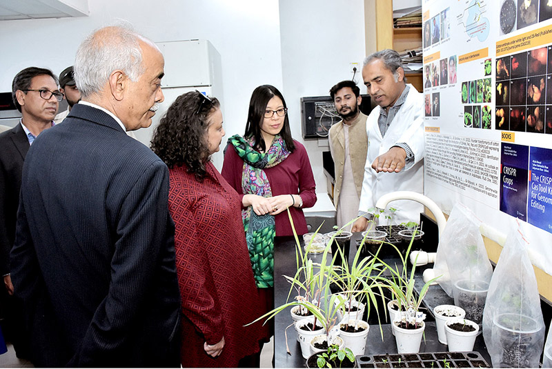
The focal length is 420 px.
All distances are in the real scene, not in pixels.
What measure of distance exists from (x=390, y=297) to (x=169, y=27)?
330cm

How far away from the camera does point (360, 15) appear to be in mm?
4191

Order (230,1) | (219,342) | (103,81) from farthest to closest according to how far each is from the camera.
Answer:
1. (230,1)
2. (219,342)
3. (103,81)

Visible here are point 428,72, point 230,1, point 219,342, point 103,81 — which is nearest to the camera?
point 103,81

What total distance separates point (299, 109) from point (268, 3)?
3.51 feet

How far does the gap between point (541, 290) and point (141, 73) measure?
3.85 ft

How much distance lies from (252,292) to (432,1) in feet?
4.67

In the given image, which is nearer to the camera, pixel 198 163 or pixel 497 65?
pixel 497 65

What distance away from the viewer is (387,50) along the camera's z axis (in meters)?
2.29

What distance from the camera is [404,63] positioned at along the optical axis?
3598 mm

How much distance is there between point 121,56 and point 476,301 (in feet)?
3.44

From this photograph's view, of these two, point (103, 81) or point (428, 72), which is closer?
point (103, 81)

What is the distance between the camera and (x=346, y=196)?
3.48 meters

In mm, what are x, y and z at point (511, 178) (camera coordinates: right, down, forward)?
(646, -17, 1145)

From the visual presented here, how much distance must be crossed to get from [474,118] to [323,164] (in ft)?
9.69

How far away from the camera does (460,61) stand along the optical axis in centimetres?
146

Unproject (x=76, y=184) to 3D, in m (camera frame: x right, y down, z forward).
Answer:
(-0.45, 0.00, 0.94)

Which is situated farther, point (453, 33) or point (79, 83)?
point (453, 33)

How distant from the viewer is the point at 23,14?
141 inches

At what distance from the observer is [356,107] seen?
3480mm

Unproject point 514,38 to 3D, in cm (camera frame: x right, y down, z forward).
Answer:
(62, -38, 109)

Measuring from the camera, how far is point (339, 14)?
13.7ft

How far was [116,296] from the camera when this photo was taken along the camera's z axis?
0.96 m
